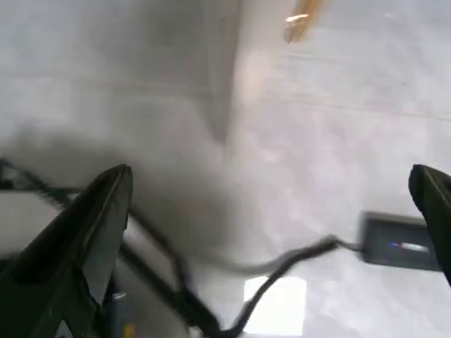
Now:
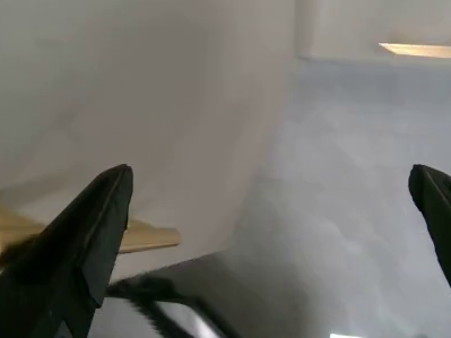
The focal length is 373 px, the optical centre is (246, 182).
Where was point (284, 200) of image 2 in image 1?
[204, 115]
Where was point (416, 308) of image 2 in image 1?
[326, 209]
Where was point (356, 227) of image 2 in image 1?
[273, 139]
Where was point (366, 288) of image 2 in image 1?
[282, 195]
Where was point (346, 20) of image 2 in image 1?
out of view
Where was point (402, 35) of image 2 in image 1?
out of view
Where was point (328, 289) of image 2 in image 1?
[247, 197]
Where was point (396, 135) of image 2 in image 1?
[309, 51]
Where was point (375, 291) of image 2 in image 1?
[290, 196]
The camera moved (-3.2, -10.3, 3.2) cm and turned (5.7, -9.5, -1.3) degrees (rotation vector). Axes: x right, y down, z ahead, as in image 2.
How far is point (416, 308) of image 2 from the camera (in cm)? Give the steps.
In image 1: (326, 209)
Lens distortion: small
Corrected for the turn = (326, 209) rotated by (-5.7, 9.5, 1.3) degrees = (394, 252)
Disparity in y = 252 - 308 = -56 px
Pixels from centre = 252 - 182 = 70 px
Depth = (focal length * move down - pixels from centre * move ahead) / disparity = (373 * (-10.3) - 70 * 3.2) / (-56) = (-3841.9 - 224) / (-56) = -4065.9 / (-56) = 72.6 cm
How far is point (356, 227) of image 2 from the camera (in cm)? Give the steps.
In image 1: (273, 139)
Lens distortion: small
Corrected for the turn = (273, 139) rotated by (-5.7, 9.5, 1.3) degrees = (337, 177)
Disparity in y = 177 - 227 = -50 px
Pixels from centre = 177 - 182 = -5 px
Depth = (focal length * move down - pixels from centre * move ahead) / disparity = (373 * (-10.3) - (-5) * 3.2) / (-50) = (-3841.9 - (-16)) / (-50) = -3825.9 / (-50) = 76.5 cm
